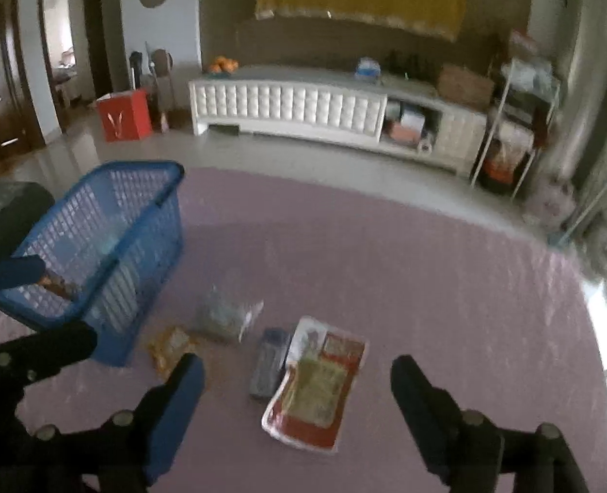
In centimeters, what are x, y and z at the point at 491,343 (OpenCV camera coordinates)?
(24.4, 11.8, 31.3)

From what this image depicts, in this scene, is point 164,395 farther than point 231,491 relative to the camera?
No

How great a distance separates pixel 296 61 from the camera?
5.089ft

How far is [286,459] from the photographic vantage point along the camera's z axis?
217mm

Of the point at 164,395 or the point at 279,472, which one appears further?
the point at 279,472

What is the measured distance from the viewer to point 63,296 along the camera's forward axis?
257 mm

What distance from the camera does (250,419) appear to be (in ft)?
0.80

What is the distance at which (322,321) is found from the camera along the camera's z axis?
1.079 ft

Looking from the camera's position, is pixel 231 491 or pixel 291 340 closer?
pixel 231 491

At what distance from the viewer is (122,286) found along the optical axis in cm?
23.5

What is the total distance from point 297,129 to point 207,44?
0.90 meters

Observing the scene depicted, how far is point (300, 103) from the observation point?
144.3 cm

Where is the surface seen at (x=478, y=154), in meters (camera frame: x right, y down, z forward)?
(0.963, -0.534, 1.392)

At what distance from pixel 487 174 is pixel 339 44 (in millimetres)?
1101

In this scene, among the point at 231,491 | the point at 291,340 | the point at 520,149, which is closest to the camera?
the point at 231,491

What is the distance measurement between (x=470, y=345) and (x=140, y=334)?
39.6 cm

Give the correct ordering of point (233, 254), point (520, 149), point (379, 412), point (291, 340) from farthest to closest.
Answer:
point (520, 149), point (233, 254), point (291, 340), point (379, 412)

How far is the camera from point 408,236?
1.465ft

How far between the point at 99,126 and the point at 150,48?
2.954 ft

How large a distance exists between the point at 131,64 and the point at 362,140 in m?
1.63

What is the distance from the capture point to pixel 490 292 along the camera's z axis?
373 millimetres

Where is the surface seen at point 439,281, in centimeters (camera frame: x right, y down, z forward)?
(19.1, 4.5, 38.3)

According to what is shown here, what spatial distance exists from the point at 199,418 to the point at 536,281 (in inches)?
21.41
